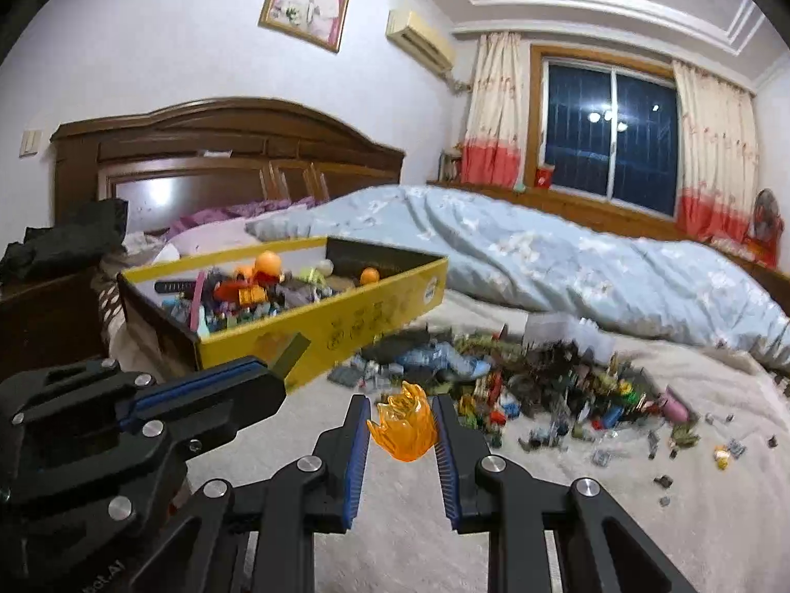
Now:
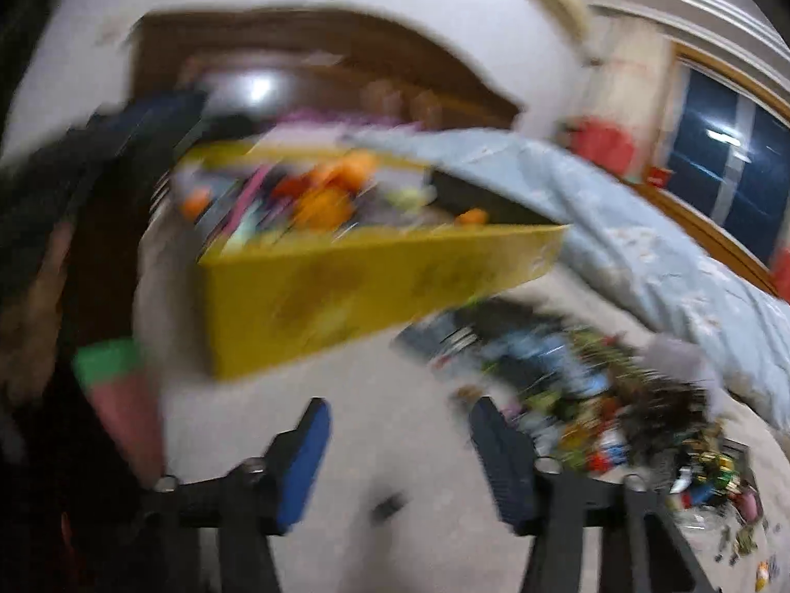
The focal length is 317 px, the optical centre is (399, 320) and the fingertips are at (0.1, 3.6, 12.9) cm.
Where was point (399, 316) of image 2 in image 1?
[325, 364]
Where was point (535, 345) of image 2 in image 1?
[427, 354]
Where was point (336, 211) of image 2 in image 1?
[267, 296]
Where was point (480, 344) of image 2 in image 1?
[386, 365]
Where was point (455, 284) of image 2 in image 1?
[362, 329]
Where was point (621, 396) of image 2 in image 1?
[508, 369]
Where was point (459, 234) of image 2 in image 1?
[358, 292]
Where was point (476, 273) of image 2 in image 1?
[376, 318]
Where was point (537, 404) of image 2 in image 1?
[436, 393]
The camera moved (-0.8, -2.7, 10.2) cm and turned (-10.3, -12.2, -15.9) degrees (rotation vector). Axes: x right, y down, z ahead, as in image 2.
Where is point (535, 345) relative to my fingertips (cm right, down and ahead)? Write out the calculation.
In image 1: (427, 354)
Lens distortion: too large to triangulate
Estimated depth: about 24.0 cm
Right of the camera: about 11.0 cm
Down from the camera: about 2.0 cm
From the fingertips = (right, down, depth) - fingertips = (11.0, 2.0, 24.0) - (0.1, 3.6, 12.9) = (10.9, -1.6, 11.1) cm
Between the fingers? no
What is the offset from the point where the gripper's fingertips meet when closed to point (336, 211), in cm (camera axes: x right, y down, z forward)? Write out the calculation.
In image 1: (267, 296)
Lens distortion: too large to triangulate
Estimated depth: about 23.6 cm
Right of the camera: about -4.9 cm
Down from the camera: about -8.6 cm
From the fingertips = (right, down, depth) - fingertips = (-4.9, -8.6, 23.6) - (0.1, 3.6, 12.9) = (-5.0, -12.2, 10.7) cm
Between the fingers? no
